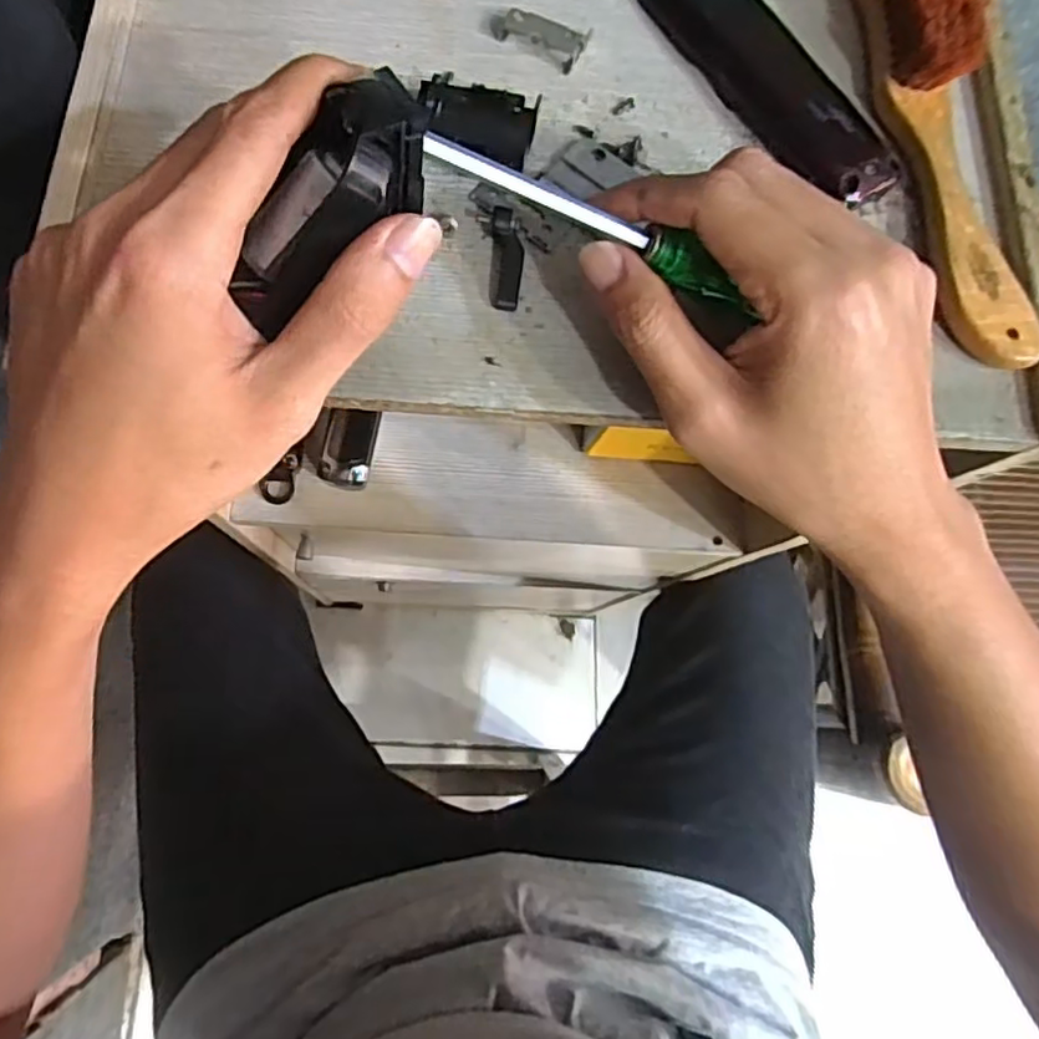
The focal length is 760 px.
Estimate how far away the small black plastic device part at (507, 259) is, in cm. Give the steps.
Edge pixels: (507, 206), (507, 312)
True size ≈ 4.2 cm
Size in the image = 312 - 206 = 106 px
Depth = focal length × true size / size in the image = 760 × 4.2 / 106 = 30.1 cm
